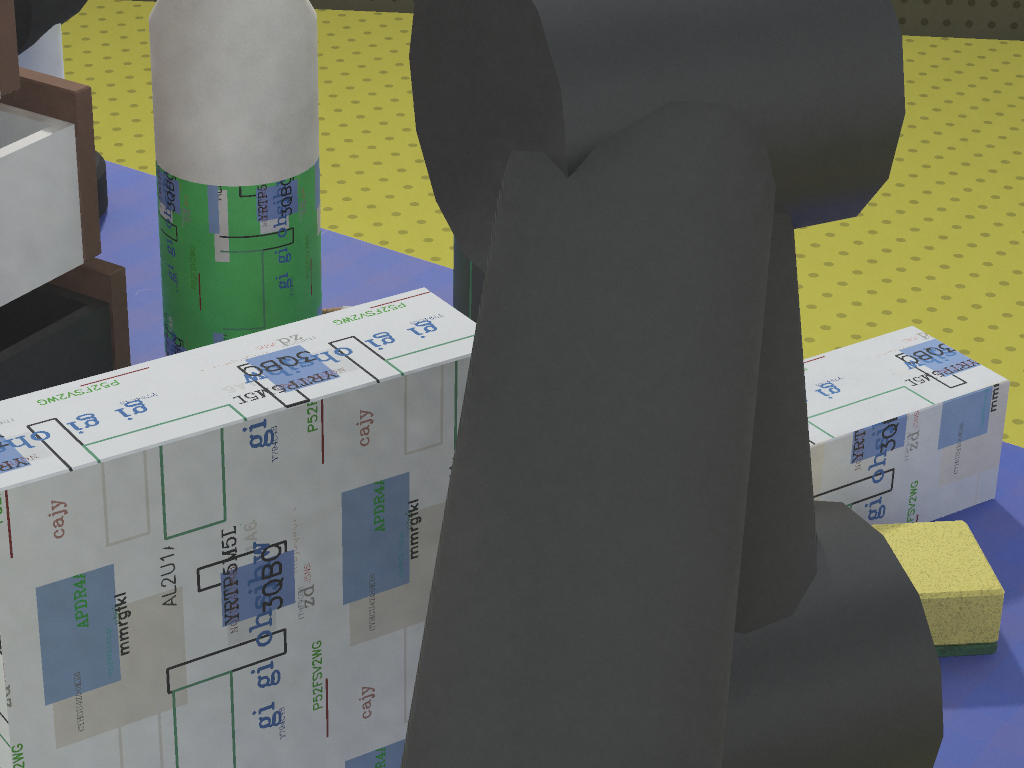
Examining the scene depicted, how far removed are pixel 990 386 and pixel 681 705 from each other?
698 mm

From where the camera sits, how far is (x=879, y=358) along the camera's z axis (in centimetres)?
131.6

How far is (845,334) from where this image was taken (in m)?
3.185

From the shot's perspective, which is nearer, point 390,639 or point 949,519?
point 390,639

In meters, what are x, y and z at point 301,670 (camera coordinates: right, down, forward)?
(-0.075, 0.103, 0.885)

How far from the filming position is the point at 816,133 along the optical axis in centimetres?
74.7

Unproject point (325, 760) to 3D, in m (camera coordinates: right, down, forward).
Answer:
(-0.069, 0.139, 0.910)

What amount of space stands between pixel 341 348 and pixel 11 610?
151 mm

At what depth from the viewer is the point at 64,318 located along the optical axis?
1.302m

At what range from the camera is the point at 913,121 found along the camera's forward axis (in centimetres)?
384.5

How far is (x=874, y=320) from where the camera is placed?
322.2 cm

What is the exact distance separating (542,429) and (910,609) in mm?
196

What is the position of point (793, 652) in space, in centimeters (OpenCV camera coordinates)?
(8.9, 8.5, 78.4)

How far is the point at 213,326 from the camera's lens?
4.377 feet

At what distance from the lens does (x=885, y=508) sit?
1.282 m

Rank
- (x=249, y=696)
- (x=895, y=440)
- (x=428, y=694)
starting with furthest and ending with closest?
(x=895, y=440) > (x=249, y=696) > (x=428, y=694)

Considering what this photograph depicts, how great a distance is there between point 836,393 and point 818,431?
4.3 cm

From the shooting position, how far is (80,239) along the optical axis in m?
1.284

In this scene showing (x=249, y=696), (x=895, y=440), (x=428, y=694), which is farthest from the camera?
(x=895, y=440)

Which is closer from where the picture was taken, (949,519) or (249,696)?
(249,696)

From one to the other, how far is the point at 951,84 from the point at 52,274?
2911 millimetres

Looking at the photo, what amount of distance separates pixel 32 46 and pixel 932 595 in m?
0.703

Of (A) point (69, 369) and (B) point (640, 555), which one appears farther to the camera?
(A) point (69, 369)
